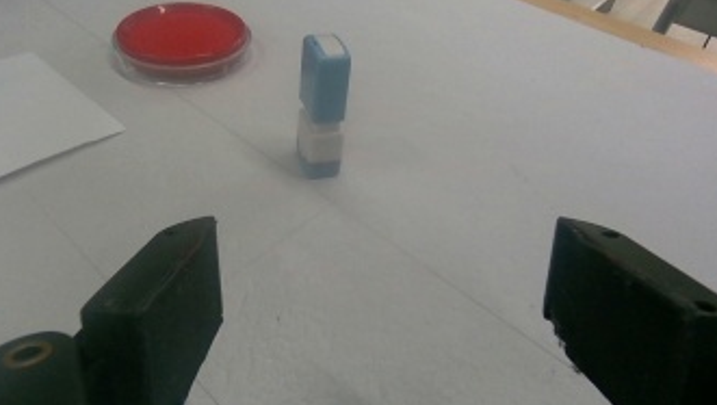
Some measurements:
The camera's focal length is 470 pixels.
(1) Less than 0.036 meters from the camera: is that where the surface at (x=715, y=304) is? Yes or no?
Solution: no
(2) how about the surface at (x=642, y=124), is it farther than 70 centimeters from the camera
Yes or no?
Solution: no
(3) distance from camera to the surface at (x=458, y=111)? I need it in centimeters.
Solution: It's about 27.6 centimeters away.
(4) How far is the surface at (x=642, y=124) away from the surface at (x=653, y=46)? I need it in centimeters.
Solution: Estimated: 18.1 centimeters.
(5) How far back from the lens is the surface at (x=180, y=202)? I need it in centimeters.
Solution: Maybe 20.1 centimeters.
